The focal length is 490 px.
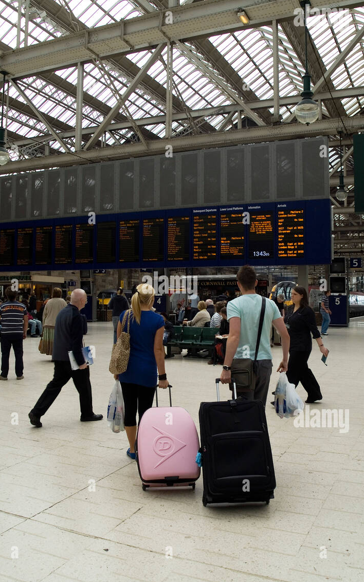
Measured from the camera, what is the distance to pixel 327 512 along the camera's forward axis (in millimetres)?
3355

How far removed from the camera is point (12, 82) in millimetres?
16214

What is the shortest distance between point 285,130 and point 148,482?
14484 millimetres

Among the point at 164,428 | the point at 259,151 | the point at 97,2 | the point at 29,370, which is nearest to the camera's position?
the point at 164,428

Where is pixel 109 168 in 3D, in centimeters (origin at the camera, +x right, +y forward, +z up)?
(-291, 1963, 489)

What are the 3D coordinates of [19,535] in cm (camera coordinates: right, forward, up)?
(-100, 294, -151)

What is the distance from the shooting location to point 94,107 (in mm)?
29455

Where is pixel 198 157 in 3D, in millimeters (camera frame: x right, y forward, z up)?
(598, 17906, 4841)

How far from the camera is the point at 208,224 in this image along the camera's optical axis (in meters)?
17.4

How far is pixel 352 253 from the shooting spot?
59.2 m

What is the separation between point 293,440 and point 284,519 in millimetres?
1954

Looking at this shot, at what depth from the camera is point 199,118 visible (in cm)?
2840

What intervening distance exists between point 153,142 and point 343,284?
35.1 feet

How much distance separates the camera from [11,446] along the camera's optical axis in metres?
4.81

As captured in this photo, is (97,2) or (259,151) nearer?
(259,151)

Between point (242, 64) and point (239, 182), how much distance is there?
458 inches

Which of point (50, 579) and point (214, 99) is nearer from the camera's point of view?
point (50, 579)

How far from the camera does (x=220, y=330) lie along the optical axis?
11.2 meters

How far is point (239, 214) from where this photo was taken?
1701 centimetres

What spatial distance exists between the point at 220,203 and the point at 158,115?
14.5 m

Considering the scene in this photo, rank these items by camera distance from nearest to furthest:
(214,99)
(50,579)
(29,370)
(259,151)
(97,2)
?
(50,579) < (29,370) < (259,151) < (97,2) < (214,99)

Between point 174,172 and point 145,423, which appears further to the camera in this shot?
point 174,172

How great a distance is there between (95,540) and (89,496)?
729 millimetres
